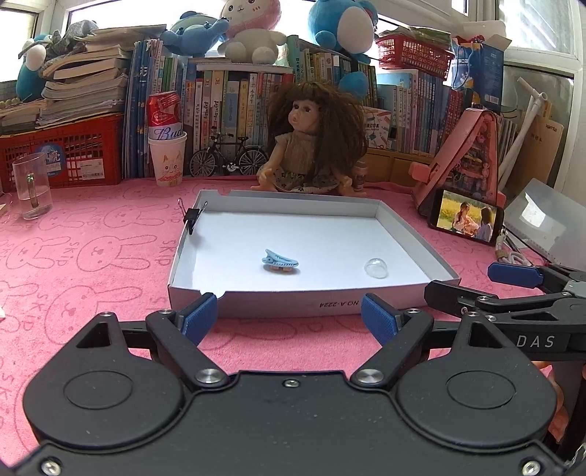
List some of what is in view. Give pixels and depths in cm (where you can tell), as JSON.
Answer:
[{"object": "model bicycle", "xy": [227, 157], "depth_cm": 56.8}, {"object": "shallow white cardboard tray", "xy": [304, 304], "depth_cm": 23.2}, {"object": "black binder clip", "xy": [191, 217], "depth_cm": 31.2}, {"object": "doll", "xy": [311, 147], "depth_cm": 50.3}, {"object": "small blue hair clip", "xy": [280, 261], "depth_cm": 29.6}, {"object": "clear plastic dome", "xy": [376, 267]}]

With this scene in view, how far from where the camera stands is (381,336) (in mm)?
111

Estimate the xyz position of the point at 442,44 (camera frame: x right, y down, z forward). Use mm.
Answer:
(383, -475, 495)

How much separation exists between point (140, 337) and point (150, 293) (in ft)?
0.580

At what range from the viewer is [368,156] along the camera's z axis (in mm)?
616

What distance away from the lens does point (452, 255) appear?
15.09 inches

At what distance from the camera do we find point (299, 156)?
1.690 ft

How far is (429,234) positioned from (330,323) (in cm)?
30.2

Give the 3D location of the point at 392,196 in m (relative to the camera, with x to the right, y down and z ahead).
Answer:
(0.233, -0.081, 0.603)

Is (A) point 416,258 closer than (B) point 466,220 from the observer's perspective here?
Yes

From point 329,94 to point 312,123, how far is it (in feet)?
0.207

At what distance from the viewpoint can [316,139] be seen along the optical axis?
493 millimetres

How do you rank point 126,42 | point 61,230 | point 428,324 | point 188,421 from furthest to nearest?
point 126,42
point 61,230
point 428,324
point 188,421

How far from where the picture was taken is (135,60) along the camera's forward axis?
0.400 metres

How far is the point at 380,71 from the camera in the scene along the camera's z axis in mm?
658

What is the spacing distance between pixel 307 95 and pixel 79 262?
1.452ft

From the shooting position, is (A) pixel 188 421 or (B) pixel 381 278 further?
(B) pixel 381 278

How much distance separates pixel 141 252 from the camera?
29.4cm
